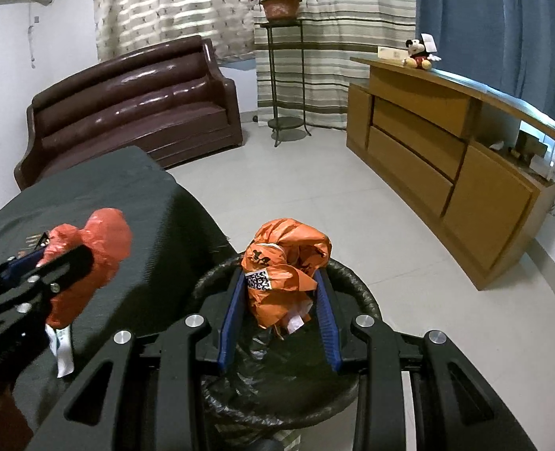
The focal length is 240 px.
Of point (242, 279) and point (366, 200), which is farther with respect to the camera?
point (366, 200)

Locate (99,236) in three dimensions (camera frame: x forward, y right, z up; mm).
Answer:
(110, -100, -7)

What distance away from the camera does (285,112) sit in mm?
1928

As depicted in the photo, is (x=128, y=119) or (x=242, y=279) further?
(x=128, y=119)

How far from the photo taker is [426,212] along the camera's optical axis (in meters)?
0.991

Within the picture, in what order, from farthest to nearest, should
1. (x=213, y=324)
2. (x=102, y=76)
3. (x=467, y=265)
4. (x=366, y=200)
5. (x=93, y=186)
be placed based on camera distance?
(x=102, y=76), (x=366, y=200), (x=467, y=265), (x=93, y=186), (x=213, y=324)

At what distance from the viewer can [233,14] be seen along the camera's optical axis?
1505mm

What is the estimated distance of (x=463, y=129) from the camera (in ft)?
2.006

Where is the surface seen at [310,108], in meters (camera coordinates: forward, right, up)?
(1.842, 0.273, 0.967)

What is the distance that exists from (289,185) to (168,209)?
1.128 m

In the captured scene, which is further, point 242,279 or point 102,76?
point 102,76

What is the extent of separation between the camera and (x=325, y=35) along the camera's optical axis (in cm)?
143.0

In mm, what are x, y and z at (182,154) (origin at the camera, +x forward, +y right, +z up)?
(1623, -690, 511)

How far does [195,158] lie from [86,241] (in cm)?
179.2

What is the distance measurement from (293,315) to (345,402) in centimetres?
16.9

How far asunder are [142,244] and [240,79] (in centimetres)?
221.1

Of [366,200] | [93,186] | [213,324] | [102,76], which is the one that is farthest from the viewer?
[102,76]

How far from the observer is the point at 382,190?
1256mm

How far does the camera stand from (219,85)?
153.5 cm

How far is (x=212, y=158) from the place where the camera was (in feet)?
5.595

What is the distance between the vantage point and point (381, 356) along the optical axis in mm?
57

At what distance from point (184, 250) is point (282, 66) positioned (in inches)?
74.87

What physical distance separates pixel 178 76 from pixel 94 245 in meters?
2.175
